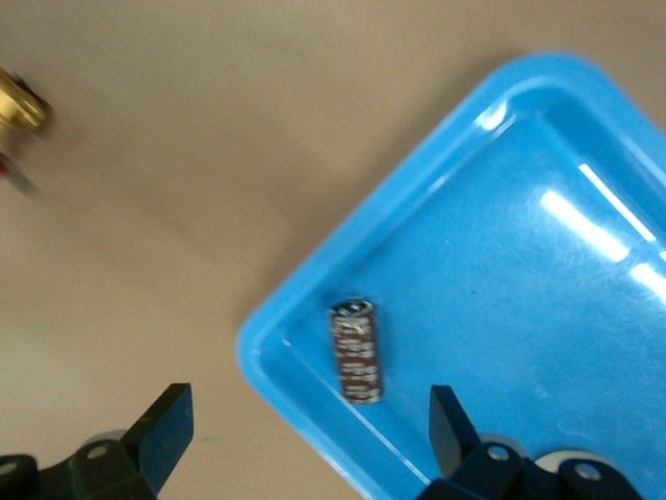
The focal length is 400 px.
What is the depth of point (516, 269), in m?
0.238
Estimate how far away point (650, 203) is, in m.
0.202
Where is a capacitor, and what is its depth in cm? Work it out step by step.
Location: (356, 349)
Edge pixels: (350, 300), (361, 404)
Span in the image = sqrt((361 - 350)**2 + (404 - 300)**2) = 105 px
Real span ~ 6.6 cm
Depth = focal length * real span / span in the image = 400 * 6.6 / 105 = 25.1 cm
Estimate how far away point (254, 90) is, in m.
0.248
